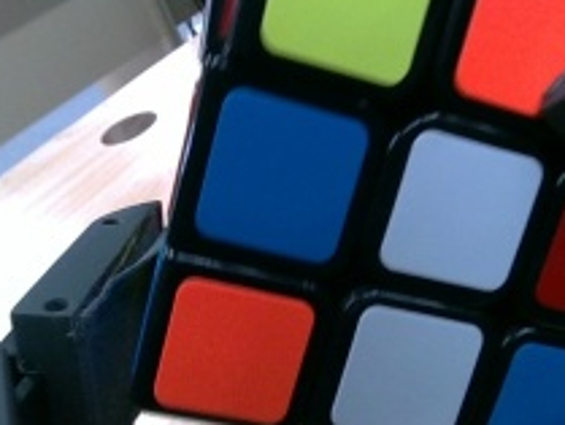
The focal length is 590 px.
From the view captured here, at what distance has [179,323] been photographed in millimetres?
75

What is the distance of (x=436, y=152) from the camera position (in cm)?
7.0

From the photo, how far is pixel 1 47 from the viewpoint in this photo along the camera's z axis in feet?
5.103

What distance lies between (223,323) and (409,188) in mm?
29

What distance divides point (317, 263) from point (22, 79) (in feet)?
5.671

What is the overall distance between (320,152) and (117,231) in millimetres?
37

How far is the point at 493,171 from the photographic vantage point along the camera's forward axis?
71mm

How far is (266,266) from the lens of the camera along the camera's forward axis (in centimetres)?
7.5

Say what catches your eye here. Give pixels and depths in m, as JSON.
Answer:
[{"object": "cube", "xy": [401, 217], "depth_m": 0.073}]

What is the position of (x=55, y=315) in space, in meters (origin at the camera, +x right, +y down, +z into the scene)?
(-0.027, 0.012, 0.070)

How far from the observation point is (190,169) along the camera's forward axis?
0.236 ft

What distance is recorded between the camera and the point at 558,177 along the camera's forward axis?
0.233 ft

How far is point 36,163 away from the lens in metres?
0.484

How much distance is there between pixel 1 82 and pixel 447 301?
1.708 m

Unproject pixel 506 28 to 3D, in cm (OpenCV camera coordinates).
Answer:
(2.6, -2.1, 6.8)
